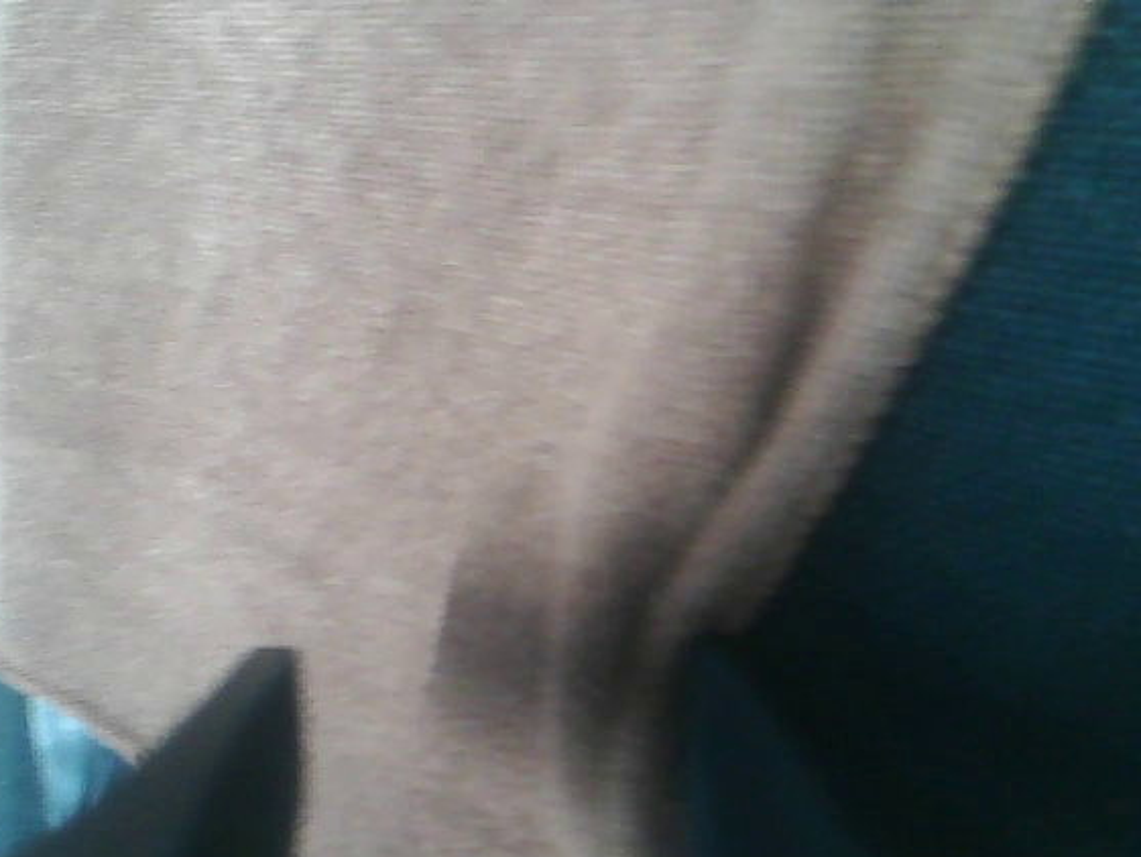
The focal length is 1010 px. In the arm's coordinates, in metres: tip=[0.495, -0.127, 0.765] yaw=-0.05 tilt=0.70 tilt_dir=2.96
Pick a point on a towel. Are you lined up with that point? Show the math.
Towel: pixel (411, 347)
Where the gripper would land if lowered vertically: (565, 670)
Error right in the picture ~ -0.029 m
Error up in the picture ~ 0.039 m
Picture right, in the arm's axes = (cos(yaw), sin(yaw)) = (cos(-0.05), sin(-0.05)) = (0.999, -0.050)
Picture up, in the arm's axes = (-sin(yaw), cos(yaw)) = (0.050, 0.999)
Move = error right * picture right + error up * picture up = -0.029 * (0.999, -0.050) + 0.039 * (0.050, 0.999) = (-0.027, 0.040) m
Goal = tip + move = (0.495, -0.127) + (-0.027, 0.040) = (0.468, -0.087) m
Distance to move = sqrt((-0.027)**2 + 0.040**2) = 0.048 m
Lined up (within 0.02 m)? 0.048 >= 0.02, so no
